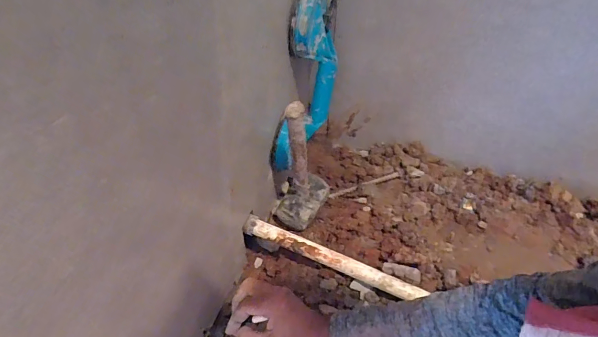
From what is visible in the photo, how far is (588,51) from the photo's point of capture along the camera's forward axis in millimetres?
584

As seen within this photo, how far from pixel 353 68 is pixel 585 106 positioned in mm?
398

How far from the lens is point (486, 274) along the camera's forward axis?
25.73 inches

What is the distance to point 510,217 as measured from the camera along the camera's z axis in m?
0.71

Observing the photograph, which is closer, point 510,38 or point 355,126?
point 510,38

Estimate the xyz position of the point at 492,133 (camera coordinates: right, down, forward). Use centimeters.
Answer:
(37.6, -6.8, 74.3)

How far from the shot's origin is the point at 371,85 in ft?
2.52

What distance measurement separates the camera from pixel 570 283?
33.2cm

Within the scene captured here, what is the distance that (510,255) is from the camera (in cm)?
67.3

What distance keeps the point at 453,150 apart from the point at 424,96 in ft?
0.45

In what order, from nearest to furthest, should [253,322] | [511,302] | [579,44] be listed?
[511,302]
[253,322]
[579,44]

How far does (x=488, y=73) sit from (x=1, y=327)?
707 millimetres

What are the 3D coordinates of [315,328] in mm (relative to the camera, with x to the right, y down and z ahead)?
(21, 195, 468)

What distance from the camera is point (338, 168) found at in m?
0.87

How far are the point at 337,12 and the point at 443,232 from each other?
435 mm

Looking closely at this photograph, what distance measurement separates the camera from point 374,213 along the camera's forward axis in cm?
68.4

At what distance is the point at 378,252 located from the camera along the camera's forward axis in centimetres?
62.9

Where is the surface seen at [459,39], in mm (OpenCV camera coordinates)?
(266, -214, 634)

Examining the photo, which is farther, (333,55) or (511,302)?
(333,55)

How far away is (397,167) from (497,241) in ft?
0.75

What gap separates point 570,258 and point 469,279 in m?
0.19

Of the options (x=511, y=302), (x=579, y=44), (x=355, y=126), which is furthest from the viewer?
(x=355, y=126)

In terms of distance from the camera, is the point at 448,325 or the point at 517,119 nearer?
the point at 448,325
